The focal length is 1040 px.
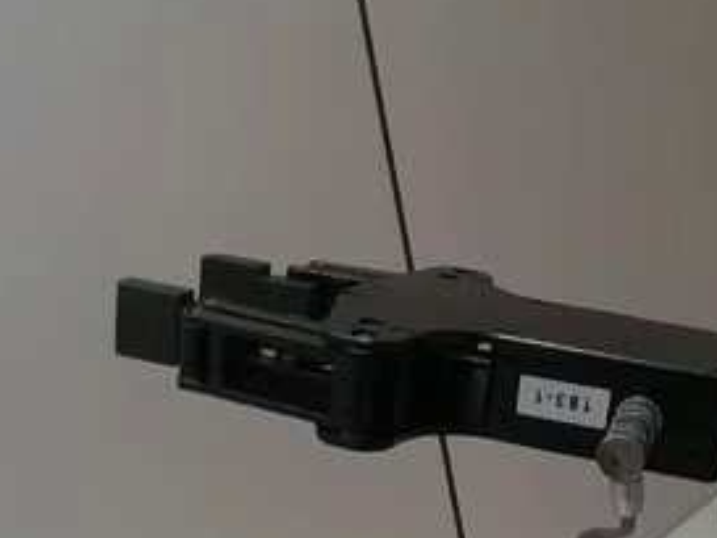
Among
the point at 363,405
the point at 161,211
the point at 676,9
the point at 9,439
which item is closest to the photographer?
the point at 363,405

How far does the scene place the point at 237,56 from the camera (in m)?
0.440

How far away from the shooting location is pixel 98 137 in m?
0.399

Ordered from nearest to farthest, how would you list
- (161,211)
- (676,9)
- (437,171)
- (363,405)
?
1. (363,405)
2. (161,211)
3. (437,171)
4. (676,9)

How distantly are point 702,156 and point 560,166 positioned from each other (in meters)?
0.153

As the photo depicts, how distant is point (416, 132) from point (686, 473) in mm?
301

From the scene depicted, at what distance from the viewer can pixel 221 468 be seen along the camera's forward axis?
43.2 centimetres

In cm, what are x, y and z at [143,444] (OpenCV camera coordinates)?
(-8.1, 6.8, 41.0)

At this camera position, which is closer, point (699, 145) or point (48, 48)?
point (48, 48)

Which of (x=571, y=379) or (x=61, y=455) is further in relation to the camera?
(x=61, y=455)

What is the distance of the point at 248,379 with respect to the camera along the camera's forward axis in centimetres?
24.8

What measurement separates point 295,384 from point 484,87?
330 mm

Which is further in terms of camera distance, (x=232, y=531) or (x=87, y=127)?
(x=232, y=531)

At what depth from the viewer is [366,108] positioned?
0.486 metres

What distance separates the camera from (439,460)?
1.691 feet

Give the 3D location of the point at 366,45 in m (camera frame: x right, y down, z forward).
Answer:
(0.005, -0.103, 0.487)

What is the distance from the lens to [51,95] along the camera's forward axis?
388 mm

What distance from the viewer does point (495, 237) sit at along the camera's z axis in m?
0.543

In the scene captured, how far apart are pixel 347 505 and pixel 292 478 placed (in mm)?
35

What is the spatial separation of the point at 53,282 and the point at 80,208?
0.029m

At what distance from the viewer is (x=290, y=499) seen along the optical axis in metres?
0.455

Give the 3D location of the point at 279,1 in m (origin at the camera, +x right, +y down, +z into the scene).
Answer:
(-0.032, -0.114, 0.454)

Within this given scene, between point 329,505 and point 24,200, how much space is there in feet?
0.616
